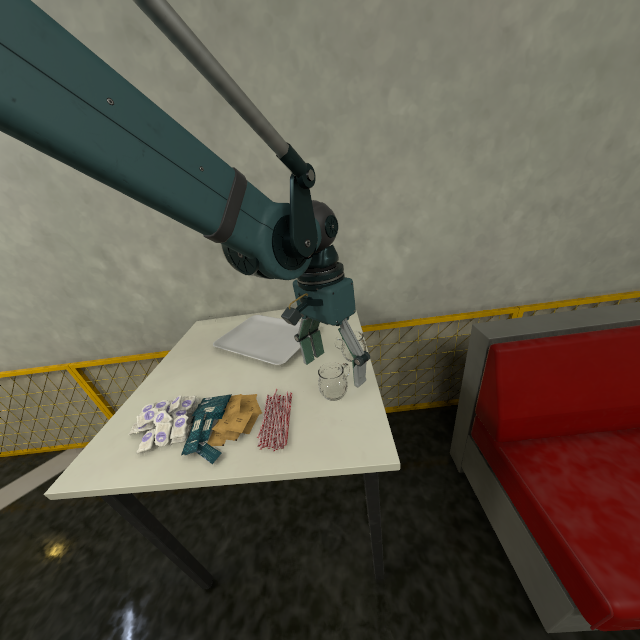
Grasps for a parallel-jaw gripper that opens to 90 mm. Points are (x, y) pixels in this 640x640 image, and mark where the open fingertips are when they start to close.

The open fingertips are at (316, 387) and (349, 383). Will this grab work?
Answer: Yes

